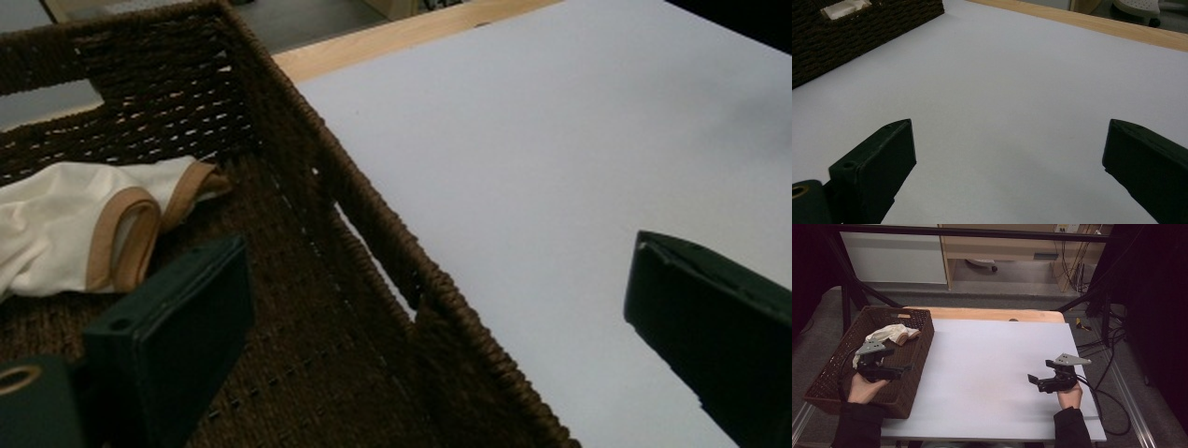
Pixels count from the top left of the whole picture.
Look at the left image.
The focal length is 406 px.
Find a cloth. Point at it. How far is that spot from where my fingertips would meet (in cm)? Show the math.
Where the fingertips would meet: at (432, 247), depth ≈ 11.2 cm
Cloth: at (65, 231), depth ≈ 22.1 cm
Forward = object depth - fingertip depth = 22.1 - 11.2 = 10.9 cm
Right of the fingertips ≈ -19.2 cm
Down from the fingertips ≈ -0.2 cm
Distance = √(forward² + right² + down²) = √(10.9² + (-19.2)² + (-0.2)²) = 22.1 cm
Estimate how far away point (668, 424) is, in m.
0.211
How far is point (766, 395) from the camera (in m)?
0.062
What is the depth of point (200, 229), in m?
0.277
